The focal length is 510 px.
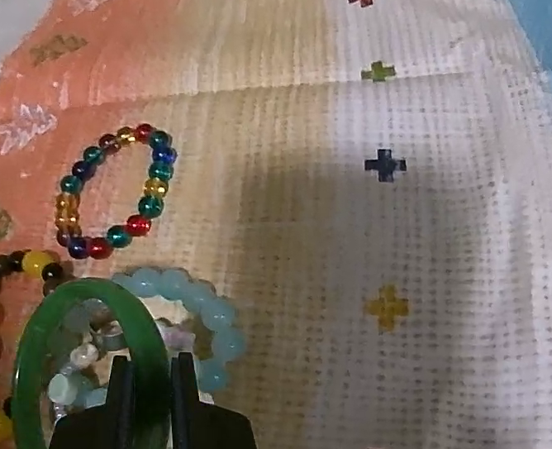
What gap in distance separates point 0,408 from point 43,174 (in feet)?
0.395

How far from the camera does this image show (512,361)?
15.1 centimetres

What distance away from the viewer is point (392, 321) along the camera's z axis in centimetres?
16.8

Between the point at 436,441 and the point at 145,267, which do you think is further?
the point at 145,267

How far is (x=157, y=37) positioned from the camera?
0.278m

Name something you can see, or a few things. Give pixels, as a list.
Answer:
- pale blue bead bracelet (225,344)

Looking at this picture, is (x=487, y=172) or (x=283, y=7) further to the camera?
(x=283, y=7)

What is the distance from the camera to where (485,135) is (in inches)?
7.78

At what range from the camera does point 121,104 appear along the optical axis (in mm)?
251

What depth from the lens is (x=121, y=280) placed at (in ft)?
0.629

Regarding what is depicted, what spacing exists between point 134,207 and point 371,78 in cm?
12.3

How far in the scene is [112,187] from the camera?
0.727 ft

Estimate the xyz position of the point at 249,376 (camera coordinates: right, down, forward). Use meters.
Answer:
(-0.008, 0.051, 0.166)

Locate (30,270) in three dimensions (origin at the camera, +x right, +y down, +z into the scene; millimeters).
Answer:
(-104, 19, 199)

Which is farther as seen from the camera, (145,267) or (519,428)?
(145,267)

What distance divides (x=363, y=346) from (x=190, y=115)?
0.136 m

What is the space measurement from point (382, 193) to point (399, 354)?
62 mm

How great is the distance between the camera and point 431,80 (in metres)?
0.219
